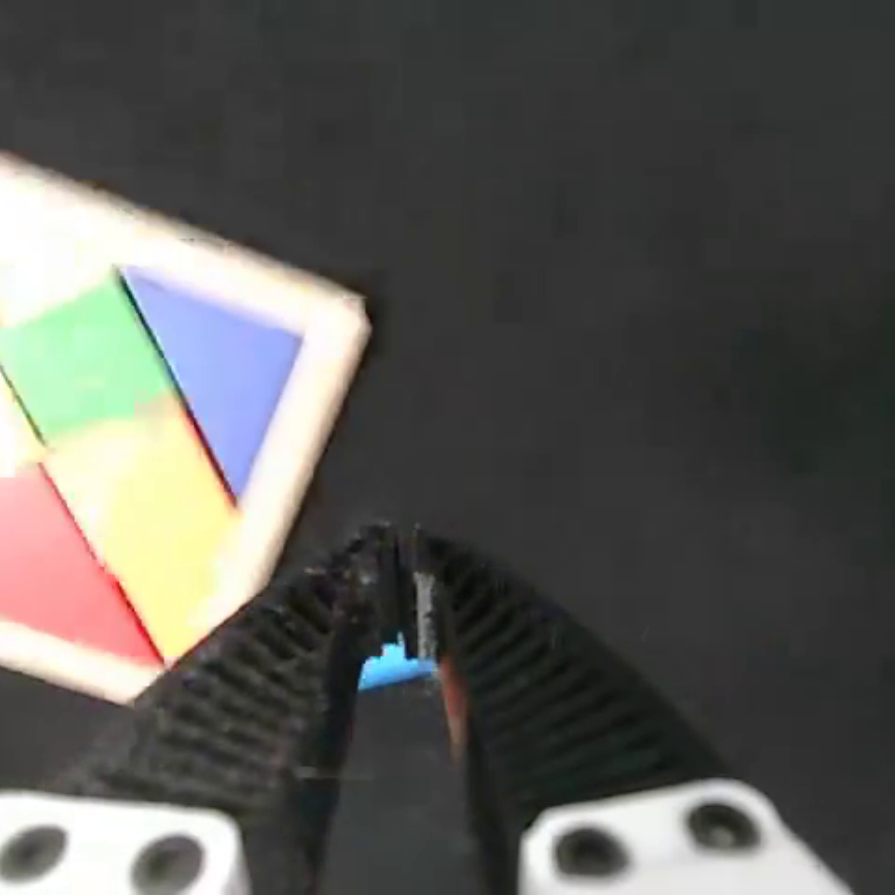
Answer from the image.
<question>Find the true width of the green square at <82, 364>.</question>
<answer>3.6 centimeters</answer>
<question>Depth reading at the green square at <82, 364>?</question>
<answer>20.3 centimeters</answer>
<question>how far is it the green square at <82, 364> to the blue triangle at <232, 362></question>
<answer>3.5 centimeters</answer>
